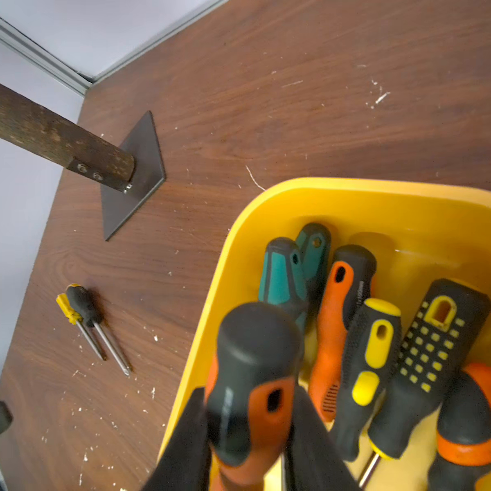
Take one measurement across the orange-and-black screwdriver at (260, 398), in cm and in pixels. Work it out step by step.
Real size ≈ 2.3 cm
Edge pixels: (205, 390), (293, 404)
Size in the image = √((293 − 205)² + (404 − 390)²) = 89 px
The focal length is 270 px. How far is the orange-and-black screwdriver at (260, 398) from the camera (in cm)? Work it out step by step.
Depth = focal length × real size / size in the image = 270 × 2.3 / 89 = 7.0 cm
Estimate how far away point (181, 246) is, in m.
0.32
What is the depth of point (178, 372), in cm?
27.3
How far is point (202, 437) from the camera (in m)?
0.07
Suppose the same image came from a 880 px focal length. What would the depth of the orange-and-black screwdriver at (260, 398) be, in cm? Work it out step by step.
Depth = focal length × real size / size in the image = 880 × 2.3 / 89 = 22.7 cm
